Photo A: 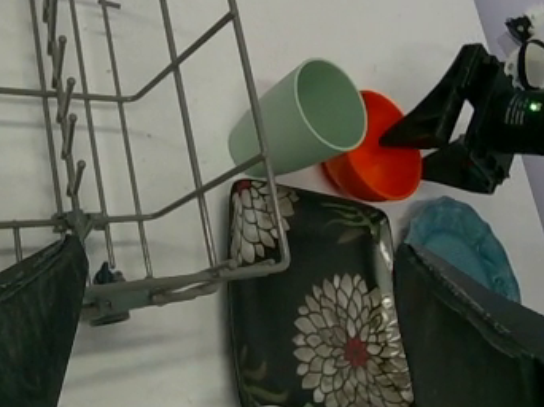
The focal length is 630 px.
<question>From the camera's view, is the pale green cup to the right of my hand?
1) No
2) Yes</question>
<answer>2</answer>
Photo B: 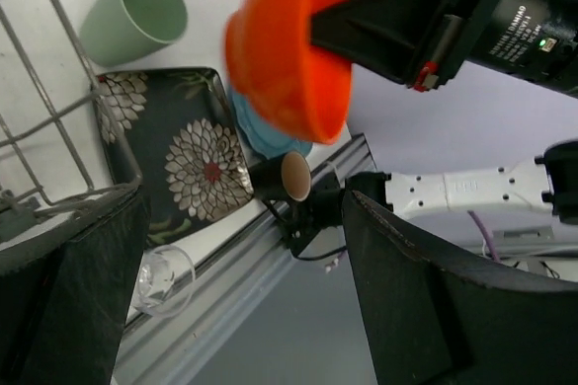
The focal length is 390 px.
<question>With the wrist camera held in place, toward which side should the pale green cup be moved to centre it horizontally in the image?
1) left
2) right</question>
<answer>2</answer>
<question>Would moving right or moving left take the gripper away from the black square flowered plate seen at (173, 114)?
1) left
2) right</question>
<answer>2</answer>
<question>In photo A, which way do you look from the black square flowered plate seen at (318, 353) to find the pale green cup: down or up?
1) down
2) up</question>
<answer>2</answer>
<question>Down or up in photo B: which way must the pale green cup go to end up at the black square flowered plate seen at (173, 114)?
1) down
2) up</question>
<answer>1</answer>
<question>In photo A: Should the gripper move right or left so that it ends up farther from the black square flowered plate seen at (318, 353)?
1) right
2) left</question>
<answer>2</answer>
